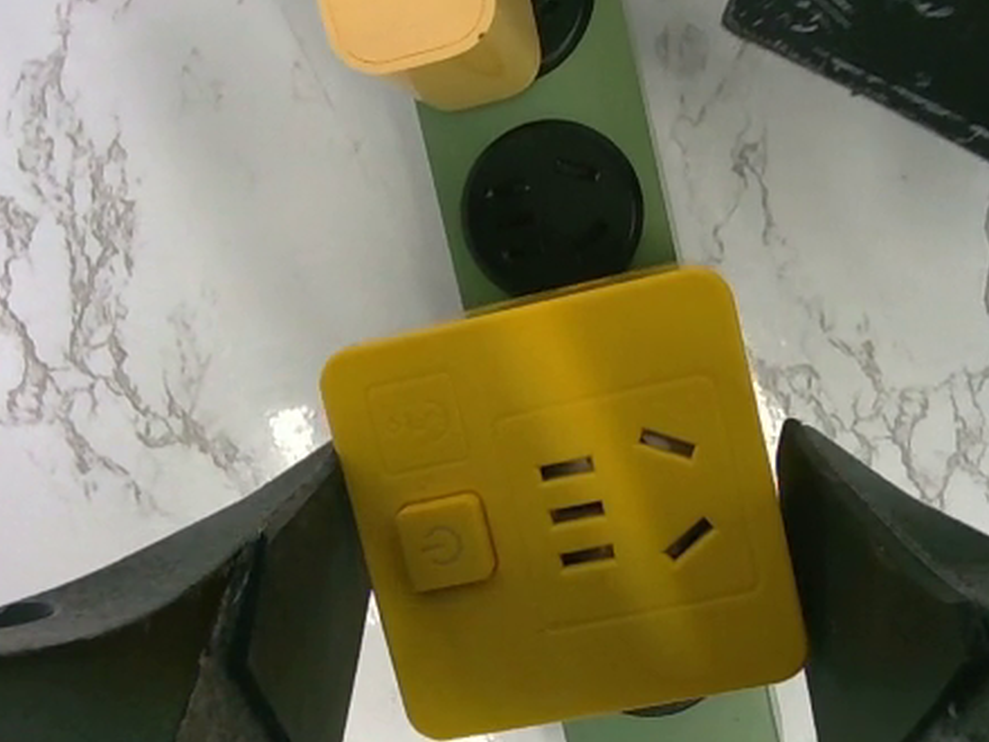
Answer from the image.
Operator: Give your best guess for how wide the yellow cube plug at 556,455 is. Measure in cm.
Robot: ~5.6 cm
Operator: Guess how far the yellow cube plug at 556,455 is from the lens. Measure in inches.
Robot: ~4.7 in
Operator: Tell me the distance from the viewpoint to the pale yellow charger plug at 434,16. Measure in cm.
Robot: ~13.1 cm
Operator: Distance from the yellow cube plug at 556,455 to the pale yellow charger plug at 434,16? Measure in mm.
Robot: ~68 mm
